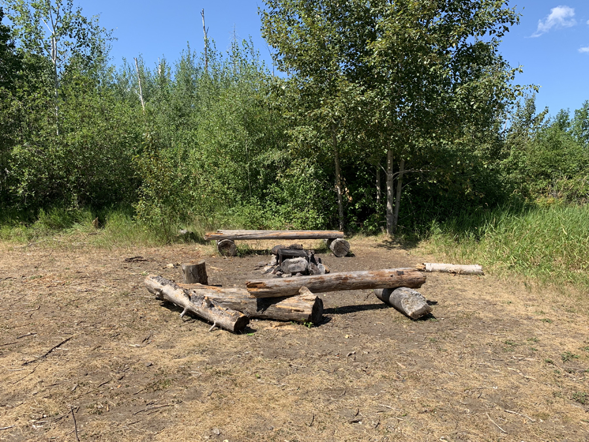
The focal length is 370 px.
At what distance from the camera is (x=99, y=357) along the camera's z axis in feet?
13.3

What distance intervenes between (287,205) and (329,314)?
6.98 m

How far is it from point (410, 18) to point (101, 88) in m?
14.5

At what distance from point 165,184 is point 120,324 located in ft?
19.3

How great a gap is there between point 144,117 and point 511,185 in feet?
47.2

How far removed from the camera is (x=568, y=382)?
3.72 m

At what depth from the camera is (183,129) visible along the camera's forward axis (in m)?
21.6

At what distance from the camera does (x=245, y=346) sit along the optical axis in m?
4.39

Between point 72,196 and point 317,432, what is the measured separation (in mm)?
12821

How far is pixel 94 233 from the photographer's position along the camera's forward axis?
1098cm

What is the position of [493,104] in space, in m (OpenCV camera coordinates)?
(4.84, -2.84, 9.12)

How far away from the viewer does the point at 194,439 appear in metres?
2.84

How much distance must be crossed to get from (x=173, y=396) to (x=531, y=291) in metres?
6.24

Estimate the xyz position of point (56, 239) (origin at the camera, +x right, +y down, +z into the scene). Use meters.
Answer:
(-6.49, 0.50, 10.22)

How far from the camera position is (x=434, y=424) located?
3035mm

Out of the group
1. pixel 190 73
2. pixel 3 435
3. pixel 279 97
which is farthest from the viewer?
pixel 190 73

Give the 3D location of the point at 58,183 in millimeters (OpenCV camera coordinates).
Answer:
(-8023, -1269, 12734)

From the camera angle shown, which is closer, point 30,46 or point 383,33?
point 383,33

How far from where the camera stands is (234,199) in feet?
45.0

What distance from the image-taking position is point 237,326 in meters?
4.67

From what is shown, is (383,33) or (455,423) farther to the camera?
(383,33)

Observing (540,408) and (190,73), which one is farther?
(190,73)

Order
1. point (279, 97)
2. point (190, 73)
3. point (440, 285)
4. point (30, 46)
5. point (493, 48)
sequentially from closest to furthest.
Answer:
point (440, 285) → point (493, 48) → point (279, 97) → point (30, 46) → point (190, 73)
